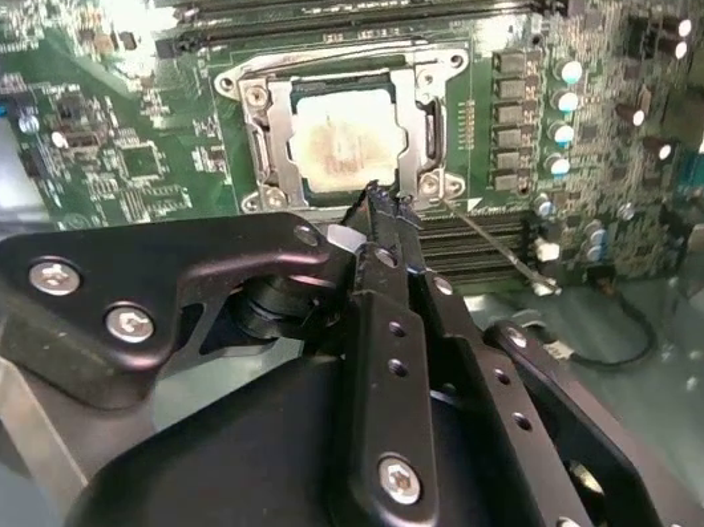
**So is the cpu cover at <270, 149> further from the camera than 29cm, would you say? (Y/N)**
N

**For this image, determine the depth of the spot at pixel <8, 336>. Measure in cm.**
6.5cm

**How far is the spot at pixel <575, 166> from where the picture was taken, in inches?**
9.3in

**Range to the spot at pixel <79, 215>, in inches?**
9.6in

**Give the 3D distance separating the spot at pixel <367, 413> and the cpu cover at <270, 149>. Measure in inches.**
6.8in

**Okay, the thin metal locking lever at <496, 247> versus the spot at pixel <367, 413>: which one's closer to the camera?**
the spot at pixel <367, 413>

